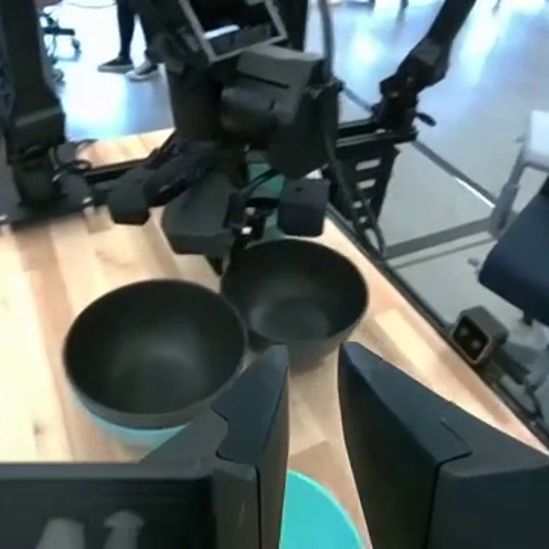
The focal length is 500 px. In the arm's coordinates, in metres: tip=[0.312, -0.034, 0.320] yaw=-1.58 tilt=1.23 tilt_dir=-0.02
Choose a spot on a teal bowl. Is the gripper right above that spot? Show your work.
Teal bowl: pixel (316, 523)
Going straight down, the gripper lands: below the image
Error right in the image ≈ 0.033 m
Error up in the image ≈ 0.086 m
Image right, in the arm's axes = (cos(yaw), sin(yaw)) = (cos(-1.58), sin(-1.58)) = (-0.009, -1.000)
Image up, in the arm's axes = (-sin(yaw), cos(yaw)) = (1.000, -0.009)
Move = error right × image right + error up × image up = 0.033 × (-0.009, -1.000) + 0.086 × (1.000, -0.009) = (0.086, -0.034) m
Target = tip + move = (0.312, -0.034) + (0.086, -0.034) = (0.398, -0.068) m
Length of the move = √(0.086² + (-0.034)²) = 0.092 m
Lined up (within 0.02 m)? 0.092 ≥ 0.02, so no
